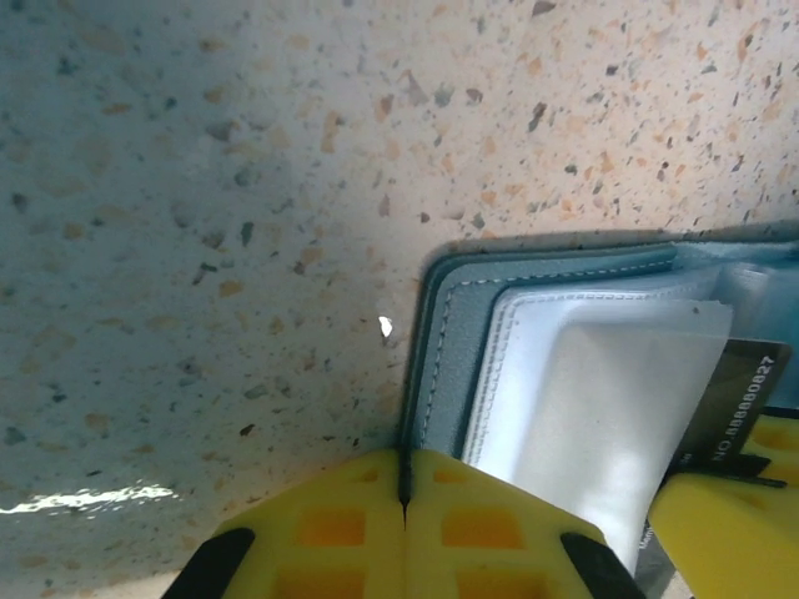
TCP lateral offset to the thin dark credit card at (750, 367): 2.8 inches right
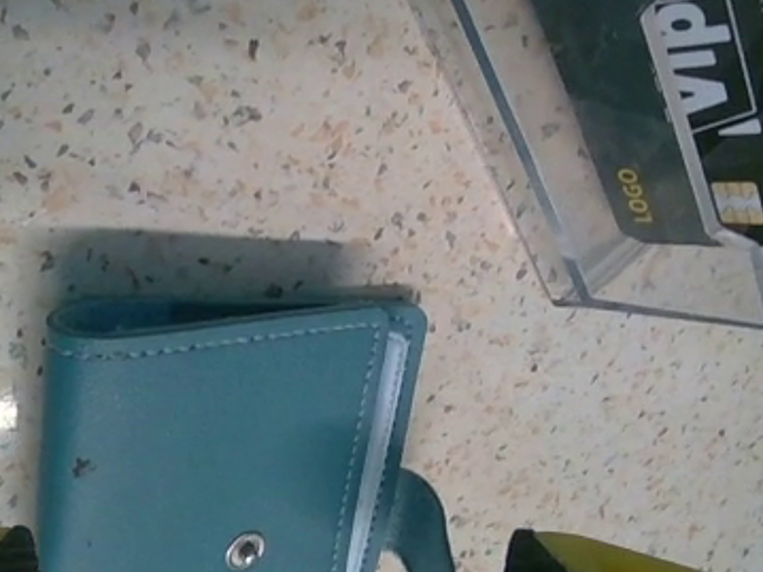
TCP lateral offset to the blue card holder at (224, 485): 0.4 inches left
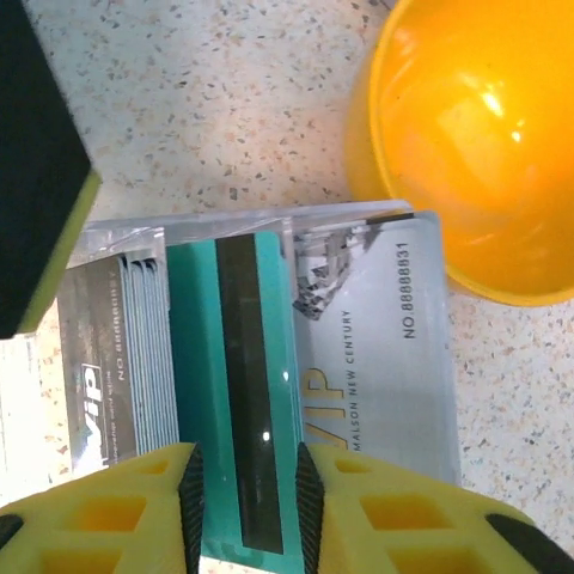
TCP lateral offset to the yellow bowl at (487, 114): 3.9 inches right
